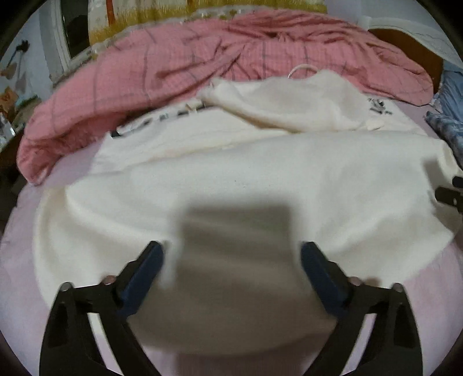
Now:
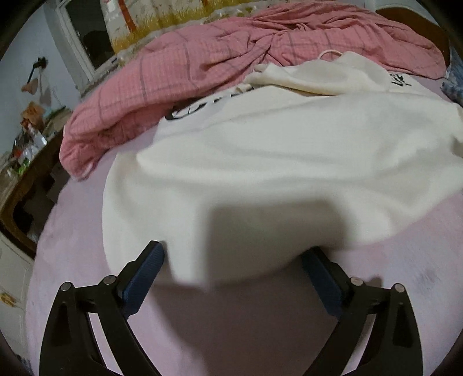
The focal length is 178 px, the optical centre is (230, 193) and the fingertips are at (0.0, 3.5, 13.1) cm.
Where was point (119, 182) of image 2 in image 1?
[45, 222]
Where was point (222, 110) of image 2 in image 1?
[161, 136]
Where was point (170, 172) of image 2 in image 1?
[93, 222]
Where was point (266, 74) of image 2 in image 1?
[214, 93]
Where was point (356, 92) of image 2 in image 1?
[319, 130]
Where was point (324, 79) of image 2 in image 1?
[282, 108]
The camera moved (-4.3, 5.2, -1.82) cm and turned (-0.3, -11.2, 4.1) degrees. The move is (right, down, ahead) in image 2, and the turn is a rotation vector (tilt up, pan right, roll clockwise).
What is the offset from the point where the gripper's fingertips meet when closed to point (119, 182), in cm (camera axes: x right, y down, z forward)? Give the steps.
Same point in image 1: (45, 222)
Lens distortion: too large to triangulate
Estimated depth ≈ 14.6 cm
Right of the camera ≈ -10.5 cm
Down from the camera ≈ -1.0 cm
Offset = (right, down, depth) - fingertips = (-10.5, -1.0, 14.6) - (0.0, 3.5, 13.1) = (-10.5, -4.5, 1.5) cm
If I closed now, would that point be between the fingertips? no
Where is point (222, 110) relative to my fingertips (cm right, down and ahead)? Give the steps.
Same point in image 1: (161, 136)
Lens distortion: small
With the camera's turn undone = (161, 136) rotated by (0.3, 11.2, -4.1) degrees = (195, 142)
Shift in y = 142 - 110 = 32 px
Pixels from centre = 142 - 193 = -51 px
Depth = (focal length × move down - pixels from centre × move ahead) / shift = (178 × 5.2 - (-51) × (-1.82)) / 32 = (925.6 - 92.82) / 32 = 832.78 / 32 = 26.0 cm
Right of the camera ≈ -1.1 cm
Down from the camera ≈ -13.0 cm
Offset = (right, down, depth) - fingertips = (-1.1, -13.0, 26.0) - (0.0, 3.5, 13.1) = (-1.1, -16.5, 12.9) cm
If I closed now, would that point be between the fingertips? no
